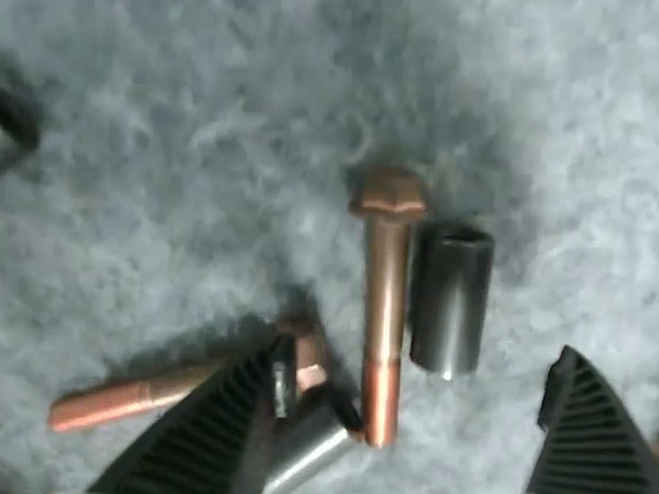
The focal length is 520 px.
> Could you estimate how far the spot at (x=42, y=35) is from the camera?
0.129 m
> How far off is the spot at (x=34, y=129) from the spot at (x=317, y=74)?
0.071 m
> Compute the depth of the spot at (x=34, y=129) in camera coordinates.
0.130 m
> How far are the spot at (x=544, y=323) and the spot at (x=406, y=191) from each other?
0.059 m
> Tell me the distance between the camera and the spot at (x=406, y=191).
0.130 m
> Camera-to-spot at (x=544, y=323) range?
0.149 m
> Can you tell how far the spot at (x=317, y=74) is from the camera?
0.133 m
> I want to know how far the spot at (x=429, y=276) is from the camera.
0.135 m
